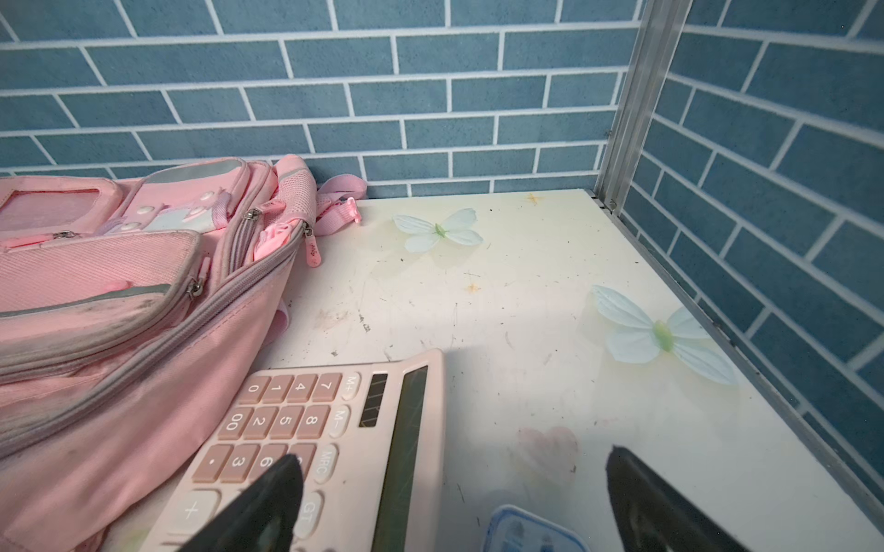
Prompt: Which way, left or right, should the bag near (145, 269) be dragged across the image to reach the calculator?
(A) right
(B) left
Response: (A)

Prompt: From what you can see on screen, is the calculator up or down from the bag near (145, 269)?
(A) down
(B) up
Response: (A)

